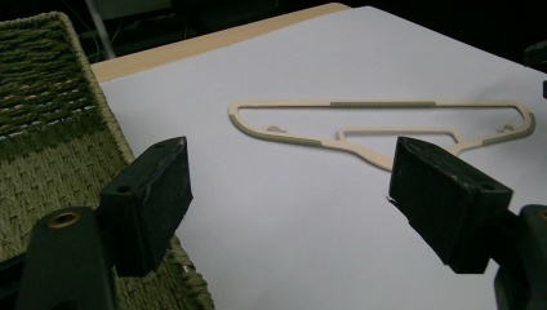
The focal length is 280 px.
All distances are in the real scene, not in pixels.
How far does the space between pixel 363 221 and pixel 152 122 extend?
10.41 inches

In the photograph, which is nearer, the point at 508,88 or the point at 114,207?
the point at 114,207

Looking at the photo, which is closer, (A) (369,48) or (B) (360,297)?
(B) (360,297)

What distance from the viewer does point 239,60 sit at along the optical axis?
45.8cm

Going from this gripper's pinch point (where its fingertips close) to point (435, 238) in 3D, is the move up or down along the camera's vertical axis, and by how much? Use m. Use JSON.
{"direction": "down", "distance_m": 0.019}

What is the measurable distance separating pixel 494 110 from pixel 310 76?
10.64 inches

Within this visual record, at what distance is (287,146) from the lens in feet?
1.059

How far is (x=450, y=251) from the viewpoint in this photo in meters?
0.078

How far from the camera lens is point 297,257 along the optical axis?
23.3 cm

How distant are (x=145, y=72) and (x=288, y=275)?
35.8 cm

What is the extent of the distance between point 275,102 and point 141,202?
0.320 metres

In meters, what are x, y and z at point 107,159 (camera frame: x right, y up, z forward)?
(-0.172, -0.005, 0.290)

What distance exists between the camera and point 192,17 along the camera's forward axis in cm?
110.6

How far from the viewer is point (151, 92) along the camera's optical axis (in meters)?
0.384

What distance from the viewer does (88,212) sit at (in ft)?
0.224

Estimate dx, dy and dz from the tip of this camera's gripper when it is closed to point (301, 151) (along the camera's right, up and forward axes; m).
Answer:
(0.022, 0.010, 0.206)

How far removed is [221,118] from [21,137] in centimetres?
21.9

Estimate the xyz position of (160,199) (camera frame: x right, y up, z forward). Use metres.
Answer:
(-0.032, -0.013, 0.080)

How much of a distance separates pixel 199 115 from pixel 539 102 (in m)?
0.500

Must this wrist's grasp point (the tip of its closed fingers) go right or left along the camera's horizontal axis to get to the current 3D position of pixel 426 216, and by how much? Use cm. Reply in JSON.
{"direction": "right", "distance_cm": 3.7}

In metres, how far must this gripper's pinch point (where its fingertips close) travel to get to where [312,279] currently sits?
0.144

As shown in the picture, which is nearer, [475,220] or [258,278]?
[475,220]

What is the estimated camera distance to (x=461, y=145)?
13.51 inches

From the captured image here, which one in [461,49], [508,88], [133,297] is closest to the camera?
[133,297]

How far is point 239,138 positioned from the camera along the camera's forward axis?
0.328 metres

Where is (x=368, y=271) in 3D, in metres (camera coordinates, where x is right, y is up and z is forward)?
(0.079, -0.096, 0.228)

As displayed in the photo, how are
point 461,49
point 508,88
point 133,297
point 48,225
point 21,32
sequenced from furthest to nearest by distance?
point 461,49 > point 508,88 > point 21,32 > point 133,297 > point 48,225
